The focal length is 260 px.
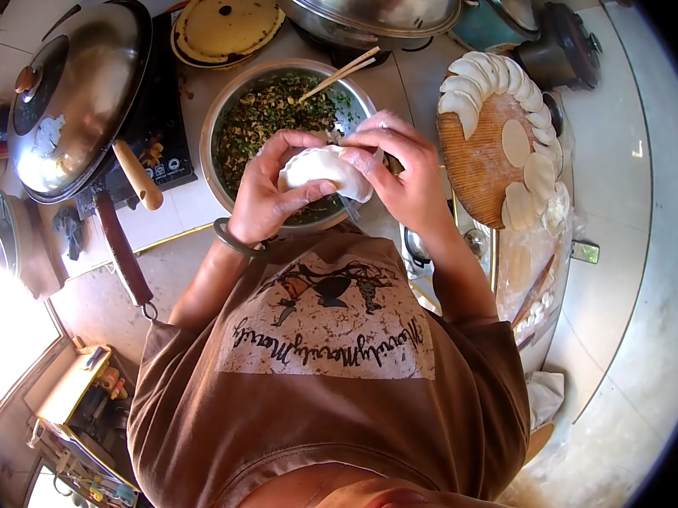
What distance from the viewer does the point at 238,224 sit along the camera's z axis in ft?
0.806

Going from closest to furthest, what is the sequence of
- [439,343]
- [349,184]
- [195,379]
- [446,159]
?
[195,379]
[439,343]
[349,184]
[446,159]

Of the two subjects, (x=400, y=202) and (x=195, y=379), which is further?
(x=400, y=202)

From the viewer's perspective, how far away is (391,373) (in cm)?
18.9

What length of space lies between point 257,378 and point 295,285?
0.108 metres

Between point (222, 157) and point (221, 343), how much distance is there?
13.28 inches

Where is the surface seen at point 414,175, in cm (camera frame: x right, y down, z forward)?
(6.6, -6.7, 21.2)

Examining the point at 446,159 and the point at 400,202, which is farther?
the point at 446,159

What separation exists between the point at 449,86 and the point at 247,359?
0.507 meters

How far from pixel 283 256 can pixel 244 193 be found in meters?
0.132

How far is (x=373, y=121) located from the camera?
0.219 m

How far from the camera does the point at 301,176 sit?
0.240m

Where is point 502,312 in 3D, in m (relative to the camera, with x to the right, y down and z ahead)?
(0.584, 0.207, 0.775)

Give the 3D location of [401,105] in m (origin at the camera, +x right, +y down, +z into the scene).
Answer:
(0.150, -0.341, 0.519)

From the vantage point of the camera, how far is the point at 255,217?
0.239m

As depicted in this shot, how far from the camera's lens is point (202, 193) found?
47.4 cm

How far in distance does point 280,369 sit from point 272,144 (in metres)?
0.200

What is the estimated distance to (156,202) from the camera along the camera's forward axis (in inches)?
7.59

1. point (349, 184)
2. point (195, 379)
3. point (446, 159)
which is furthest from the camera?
point (446, 159)

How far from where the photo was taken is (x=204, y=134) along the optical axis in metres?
0.352

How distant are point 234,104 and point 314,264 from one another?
323 mm

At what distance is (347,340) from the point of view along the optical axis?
0.205 m

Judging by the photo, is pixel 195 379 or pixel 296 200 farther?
pixel 296 200
